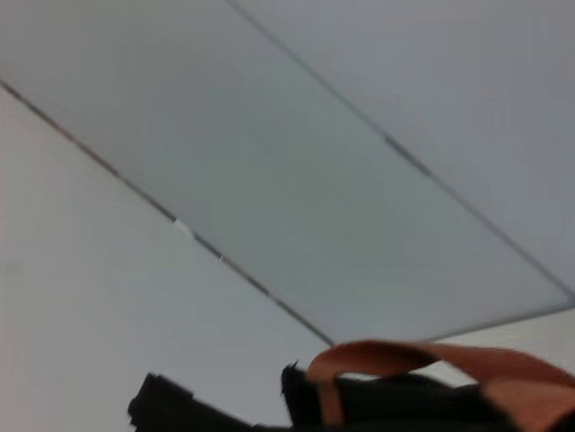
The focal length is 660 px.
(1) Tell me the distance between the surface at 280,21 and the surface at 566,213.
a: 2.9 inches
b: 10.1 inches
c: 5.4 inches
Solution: b
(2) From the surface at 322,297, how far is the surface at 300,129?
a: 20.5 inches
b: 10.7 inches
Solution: b
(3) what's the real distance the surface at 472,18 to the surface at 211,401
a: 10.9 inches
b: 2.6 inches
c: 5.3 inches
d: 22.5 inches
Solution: d
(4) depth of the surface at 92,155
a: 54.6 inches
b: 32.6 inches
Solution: b
